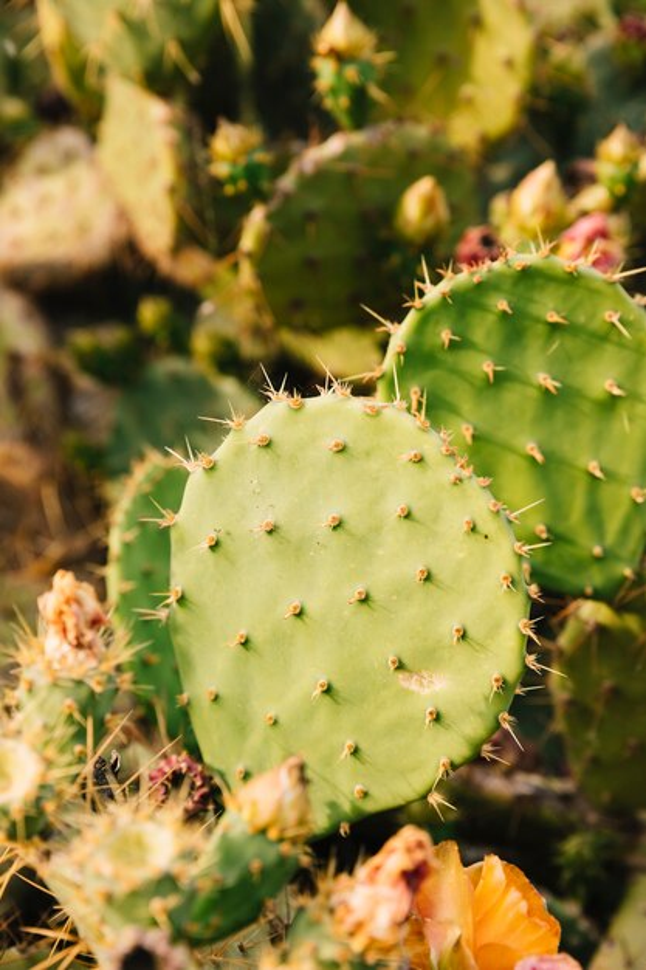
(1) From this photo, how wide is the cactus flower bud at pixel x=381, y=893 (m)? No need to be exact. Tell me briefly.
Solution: I'd estimate 0.03 m.
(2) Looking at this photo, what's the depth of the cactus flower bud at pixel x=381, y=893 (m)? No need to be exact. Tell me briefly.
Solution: Looks like 0.67 m.
